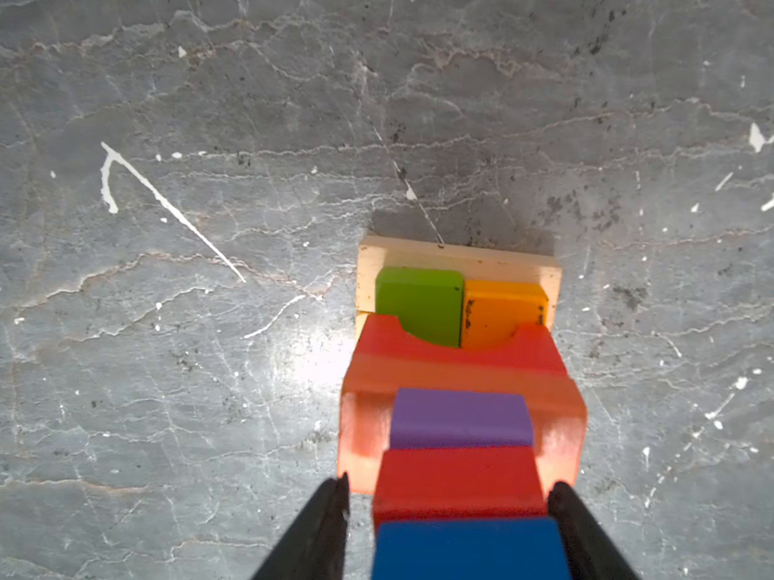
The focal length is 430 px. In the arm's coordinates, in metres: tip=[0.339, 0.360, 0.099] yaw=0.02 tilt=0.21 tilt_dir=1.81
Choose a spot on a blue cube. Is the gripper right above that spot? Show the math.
Blue cube: pixel (470, 575)
Spot straight below the gripper: (451, 328)
Error right in the picture ≈ 0.005 m
Error up in the picture ≈ 0.013 m (measured in the arm's xy plane; from this camera angle, the point appears below the landing spot)
Picture right, in the arm's axes = (cos(yaw), sin(yaw)) = (cos(0.02), sin(0.02)) = (1.000, 0.020)
Picture up, in the arm's axes = (-sin(yaw), cos(yaw)) = (-0.020, 1.000)
Move = error right × picture right + error up × picture up = 0.005 × (1.000, 0.020) + 0.013 × (-0.020, 1.000) = (0.005, 0.013) m
New position = tip + move = (0.339, 0.360) + (0.005, 0.013) = (0.344, 0.373) m
Length of the move = √(0.005² + 0.013²) = 0.014 m
Lined up (within 0.02 m)? 0.014 < 0.02, so yes
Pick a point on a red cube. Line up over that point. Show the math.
Red cube: pixel (457, 478)
Spot straight below the gripper: (451, 328)
Error right in the picture ≈ 0.003 m
Error up in the picture ≈ 0.015 m (measured in the arm's xy plane; from this camera angle, the point appears below the landing spot)
Picture right, in the arm's axes = (cos(yaw), sin(yaw)) = (cos(0.02), sin(0.02)) = (1.000, 0.020)
Picture up, in the arm's axes = (-sin(yaw), cos(yaw)) = (-0.020, 1.000)
Move = error right × picture right + error up × picture up = 0.003 × (1.000, 0.020) + 0.015 × (-0.020, 1.000) = (0.003, 0.015) m
New position = tip + move = (0.339, 0.360) + (0.003, 0.015) = (0.342, 0.375) m
Length of the move = √(0.003² + 0.015²) = 0.015 m
Lined up already (within 0.02 m)? 0.015 < 0.02, so yes
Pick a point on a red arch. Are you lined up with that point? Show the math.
Red arch: pixel (457, 362)
Spot straight below the gripper: (451, 328)
Error right in the picture ≈ 0.002 m
Error up in the picture ≈ 0.017 m (measured in the arm's xy plane; from this camera angle, the point appears below the landing spot)
Picture right, in the arm's axes = (cos(yaw), sin(yaw)) = (cos(0.02), sin(0.02)) = (1.000, 0.020)
Picture up, in the arm's axes = (-sin(yaw), cos(yaw)) = (-0.020, 1.000)
Move = error right × picture right + error up × picture up = 0.002 × (1.000, 0.020) + 0.017 × (-0.020, 1.000) = (0.002, 0.017) m
New position = tip + move = (0.339, 0.360) + (0.002, 0.017) = (0.341, 0.377) m
Length of the move = √(0.002² + 0.017²) = 0.017 m
Lined up (within 0.02 m)? 0.017 < 0.02, so yes
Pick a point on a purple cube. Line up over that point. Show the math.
Purple cube: pixel (461, 420)
Spot straight below the gripper: (451, 328)
Error right in the picture ≈ 0.004 m
Error up in the picture ≈ 0.018 m (measured in the arm's xy plane; from this camera angle, the point appears below the landing spot)
Picture right, in the arm's axes = (cos(yaw), sin(yaw)) = (cos(0.02), sin(0.02)) = (1.000, 0.020)
Picture up, in the arm's axes = (-sin(yaw), cos(yaw)) = (-0.020, 1.000)
Move = error right × picture right + error up × picture up = 0.004 × (1.000, 0.020) + 0.018 × (-0.020, 1.000) = (0.004, 0.018) m
New position = tip + move = (0.339, 0.360) + (0.004, 0.018) = (0.343, 0.378) m
Length of the move = √(0.004² + 0.018²) = 0.018 m
Lined up already (within 0.02 m)? 0.018 < 0.02, so yes
